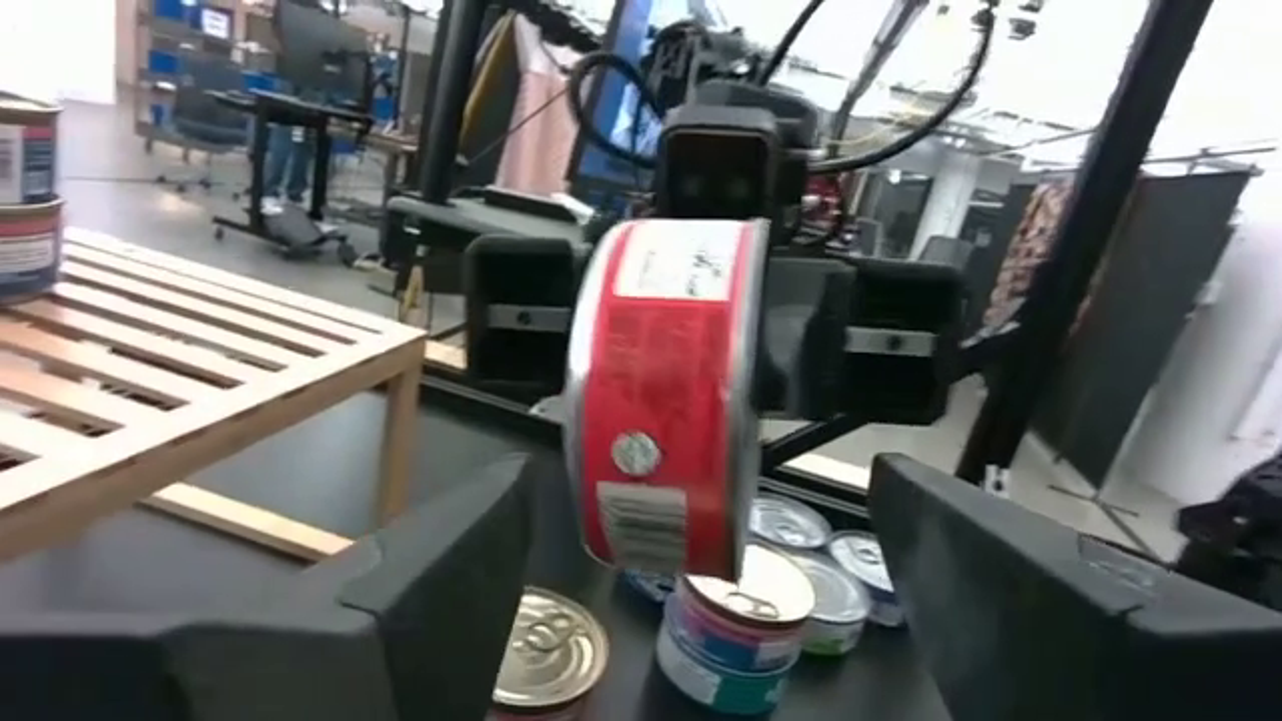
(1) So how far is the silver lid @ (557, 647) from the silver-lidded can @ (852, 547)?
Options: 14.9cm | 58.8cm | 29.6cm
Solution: 29.6cm
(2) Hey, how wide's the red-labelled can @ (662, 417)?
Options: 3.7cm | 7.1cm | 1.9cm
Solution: 3.7cm
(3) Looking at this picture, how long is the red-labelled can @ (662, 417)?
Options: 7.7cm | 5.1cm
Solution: 7.7cm
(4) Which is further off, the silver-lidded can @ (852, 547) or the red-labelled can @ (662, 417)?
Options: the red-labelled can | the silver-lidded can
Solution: the silver-lidded can
